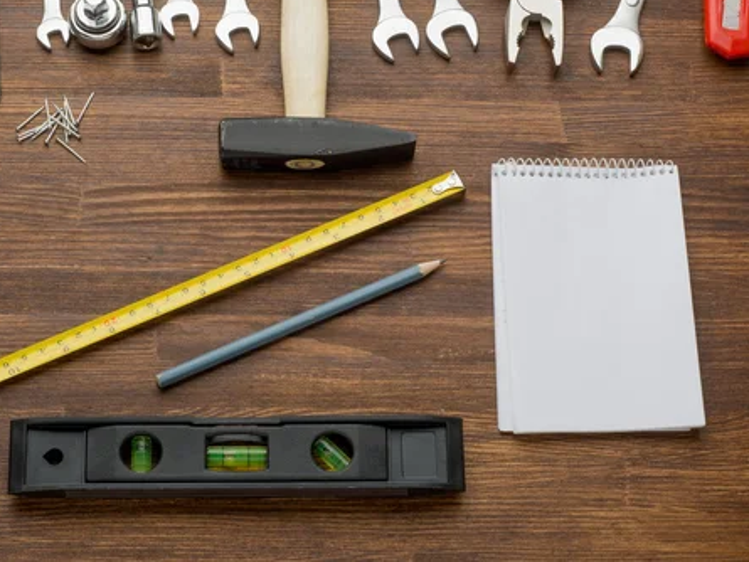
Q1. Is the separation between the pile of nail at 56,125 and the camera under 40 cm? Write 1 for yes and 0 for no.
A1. 0

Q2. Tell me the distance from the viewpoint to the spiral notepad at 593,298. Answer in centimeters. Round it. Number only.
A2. 95

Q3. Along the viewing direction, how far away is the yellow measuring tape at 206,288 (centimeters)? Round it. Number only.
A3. 94

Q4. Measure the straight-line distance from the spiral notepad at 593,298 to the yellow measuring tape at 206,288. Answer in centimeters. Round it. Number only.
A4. 21

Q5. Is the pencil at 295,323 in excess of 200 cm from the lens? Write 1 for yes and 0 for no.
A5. 0

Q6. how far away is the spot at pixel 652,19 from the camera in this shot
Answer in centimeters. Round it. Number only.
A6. 101

